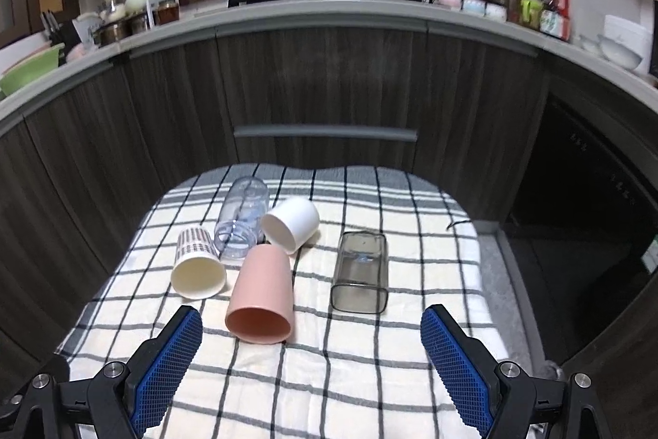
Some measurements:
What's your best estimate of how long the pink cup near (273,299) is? 11.9 centimeters
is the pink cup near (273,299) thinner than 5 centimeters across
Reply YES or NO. NO
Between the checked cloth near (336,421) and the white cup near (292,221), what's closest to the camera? the checked cloth
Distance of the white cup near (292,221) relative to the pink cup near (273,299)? 12.7 centimeters
